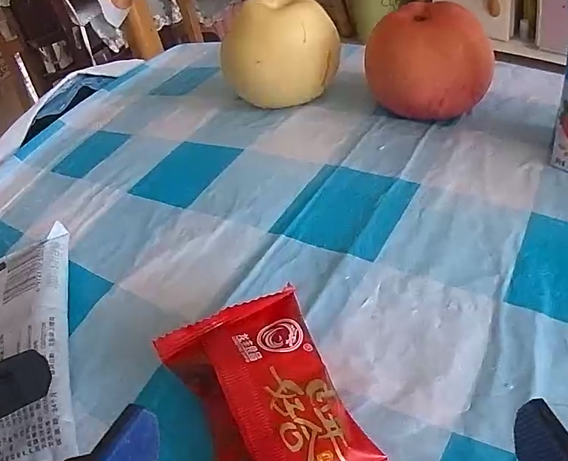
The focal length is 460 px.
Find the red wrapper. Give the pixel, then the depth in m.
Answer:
(289,407), 0.129 m

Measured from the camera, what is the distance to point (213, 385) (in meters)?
0.14

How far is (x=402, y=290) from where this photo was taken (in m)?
0.17

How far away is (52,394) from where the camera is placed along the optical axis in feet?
0.53

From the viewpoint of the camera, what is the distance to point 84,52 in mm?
1286

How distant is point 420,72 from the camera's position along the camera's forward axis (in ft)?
0.76

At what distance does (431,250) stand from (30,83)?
2301 mm

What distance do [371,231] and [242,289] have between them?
62 mm

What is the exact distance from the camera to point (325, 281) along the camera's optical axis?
0.610 ft

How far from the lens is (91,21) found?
49.12 inches

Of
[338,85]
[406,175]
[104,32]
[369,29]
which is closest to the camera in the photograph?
[406,175]

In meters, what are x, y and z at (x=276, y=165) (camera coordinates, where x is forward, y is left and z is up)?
(0.256, 0.004, 0.036)

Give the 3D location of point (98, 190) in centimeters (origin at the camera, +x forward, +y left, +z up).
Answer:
(28.8, 12.4, 2.9)

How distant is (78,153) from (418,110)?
259 millimetres

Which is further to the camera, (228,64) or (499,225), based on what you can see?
(228,64)

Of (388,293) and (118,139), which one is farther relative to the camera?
(118,139)

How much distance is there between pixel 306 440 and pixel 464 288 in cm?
8.7

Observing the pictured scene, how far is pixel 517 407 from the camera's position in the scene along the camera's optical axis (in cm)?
12.7
